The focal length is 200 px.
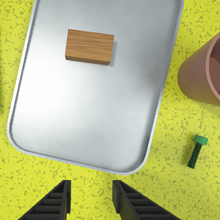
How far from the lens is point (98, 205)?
0.894ft

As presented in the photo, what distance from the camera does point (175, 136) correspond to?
0.288 metres

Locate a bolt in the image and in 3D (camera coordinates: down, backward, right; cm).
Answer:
(196, 149), at (5.3, -28.2, 11.1)

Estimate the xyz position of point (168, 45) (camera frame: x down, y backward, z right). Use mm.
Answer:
(-86, -280, 76)

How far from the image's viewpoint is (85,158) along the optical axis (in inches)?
10.43

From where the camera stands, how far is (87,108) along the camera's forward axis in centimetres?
26.4

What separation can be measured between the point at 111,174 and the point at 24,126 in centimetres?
13.5

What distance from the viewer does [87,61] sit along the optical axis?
256mm

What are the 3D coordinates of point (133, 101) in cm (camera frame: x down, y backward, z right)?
(-1.1, -27.4, 3.0)

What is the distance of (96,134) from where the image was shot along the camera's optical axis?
10.50 inches

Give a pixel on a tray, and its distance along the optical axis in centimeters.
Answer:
(91,95), 26.5 centimeters

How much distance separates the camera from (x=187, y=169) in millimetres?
292

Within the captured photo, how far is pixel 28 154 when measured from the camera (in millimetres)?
244

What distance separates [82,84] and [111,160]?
0.357 ft

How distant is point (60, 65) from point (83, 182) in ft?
0.531

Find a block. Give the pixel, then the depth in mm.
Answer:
(89,47), 239 mm
